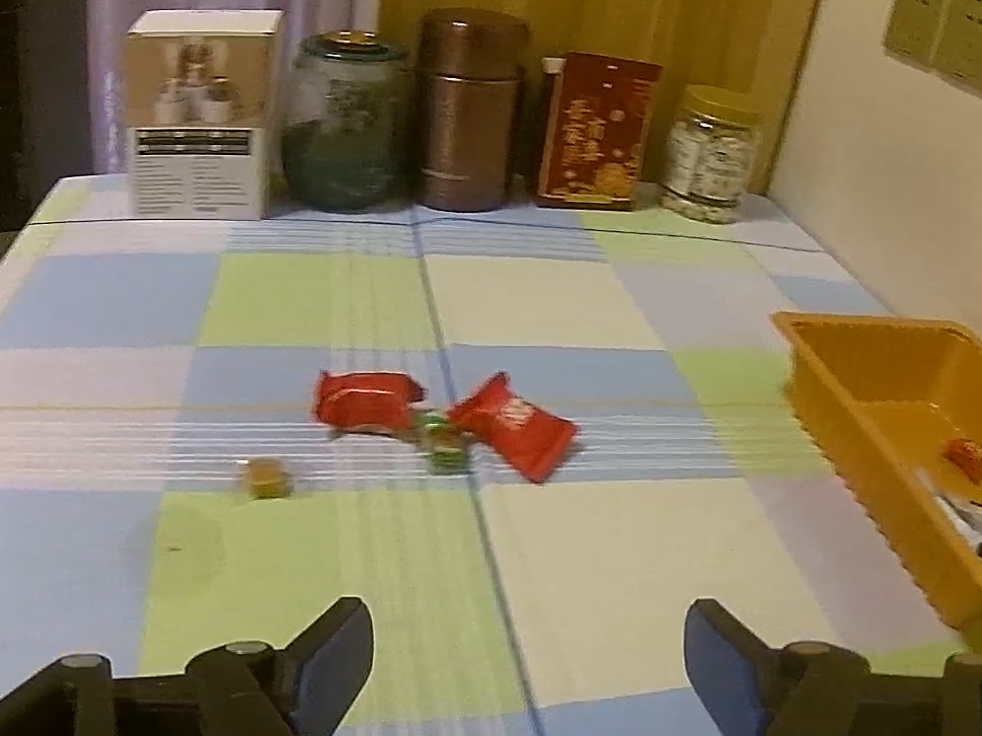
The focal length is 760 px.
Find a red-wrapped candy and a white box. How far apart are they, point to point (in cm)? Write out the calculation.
Red-wrapped candy: pixel (526, 434), depth ≈ 44.3 cm
White box: pixel (199, 73), depth ≈ 55.7 cm
Gap in the image plane ≈ 41.8 cm
Depth gap = 55.7 − 44.3 = 11.4 cm
Straight-line distance = √(gap in the image plane² + depth gap²) = √(41.8² + 11.4²) = 43.3 cm
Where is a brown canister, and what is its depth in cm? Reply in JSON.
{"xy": [469, 59], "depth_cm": 64.5}
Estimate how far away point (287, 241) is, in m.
0.63
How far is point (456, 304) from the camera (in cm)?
58.9
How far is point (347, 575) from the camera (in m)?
0.37
